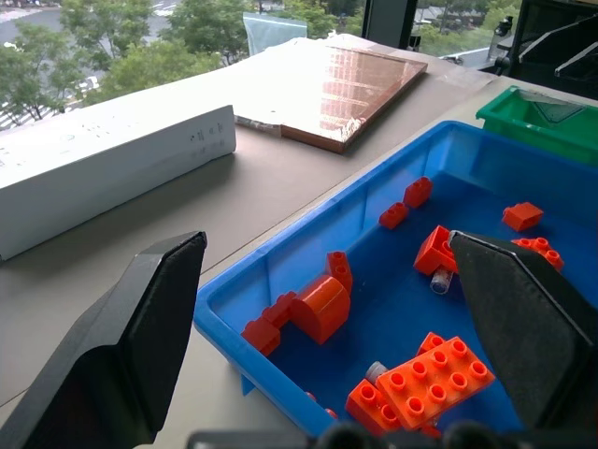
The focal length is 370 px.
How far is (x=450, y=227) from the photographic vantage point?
33.1 cm

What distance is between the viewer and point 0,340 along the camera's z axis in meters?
0.235

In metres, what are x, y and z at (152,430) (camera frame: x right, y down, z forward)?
(-0.029, 0.040, 0.071)

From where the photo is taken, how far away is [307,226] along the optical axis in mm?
254

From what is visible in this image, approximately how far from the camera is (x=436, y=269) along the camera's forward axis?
27.9 cm

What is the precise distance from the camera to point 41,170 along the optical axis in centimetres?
27.6

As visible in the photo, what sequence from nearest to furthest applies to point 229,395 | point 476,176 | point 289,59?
point 229,395 < point 476,176 < point 289,59

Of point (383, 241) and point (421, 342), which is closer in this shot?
point (421, 342)

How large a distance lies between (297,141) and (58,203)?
10.31 inches

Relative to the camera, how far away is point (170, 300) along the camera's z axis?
77mm

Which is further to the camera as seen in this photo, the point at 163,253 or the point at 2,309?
the point at 2,309

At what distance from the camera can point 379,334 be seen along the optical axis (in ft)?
0.812

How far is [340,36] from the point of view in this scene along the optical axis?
0.780 m

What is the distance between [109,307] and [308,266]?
208 mm

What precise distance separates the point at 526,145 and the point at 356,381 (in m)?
0.279

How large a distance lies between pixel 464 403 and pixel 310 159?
0.288 meters

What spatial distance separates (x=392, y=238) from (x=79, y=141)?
27.5 cm

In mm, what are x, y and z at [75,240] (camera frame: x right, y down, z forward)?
(-188, 12, 306)

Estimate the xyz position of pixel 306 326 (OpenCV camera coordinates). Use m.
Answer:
(0.005, 0.064, 0.236)

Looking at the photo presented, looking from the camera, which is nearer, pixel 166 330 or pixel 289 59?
pixel 166 330

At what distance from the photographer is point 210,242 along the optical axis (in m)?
0.314

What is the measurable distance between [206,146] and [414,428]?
31.8 cm

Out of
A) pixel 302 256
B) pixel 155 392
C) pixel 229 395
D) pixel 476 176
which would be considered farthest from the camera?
pixel 476 176
